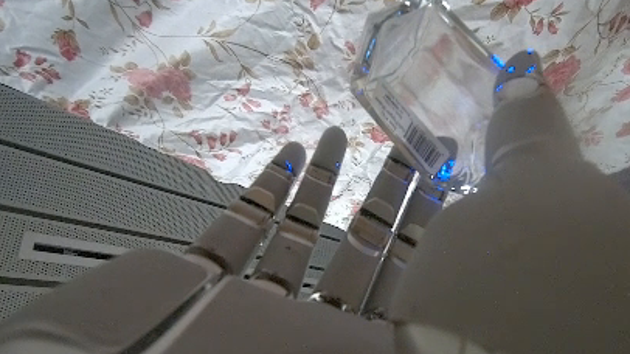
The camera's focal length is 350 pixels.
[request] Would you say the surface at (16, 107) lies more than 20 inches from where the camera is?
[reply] Yep.
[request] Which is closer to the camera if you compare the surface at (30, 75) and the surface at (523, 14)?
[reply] surface at (523, 14)
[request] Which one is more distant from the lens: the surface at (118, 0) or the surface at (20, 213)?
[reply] surface at (20, 213)
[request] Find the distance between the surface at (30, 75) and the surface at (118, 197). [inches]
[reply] 33.4
